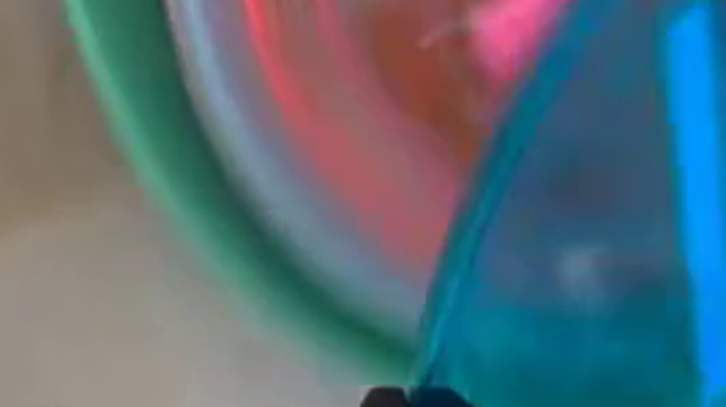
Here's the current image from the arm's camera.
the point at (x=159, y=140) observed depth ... 19 centimetres
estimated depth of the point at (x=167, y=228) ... 22 centimetres
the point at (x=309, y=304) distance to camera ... 20 centimetres
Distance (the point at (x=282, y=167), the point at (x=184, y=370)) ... 6 centimetres
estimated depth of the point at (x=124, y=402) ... 22 centimetres
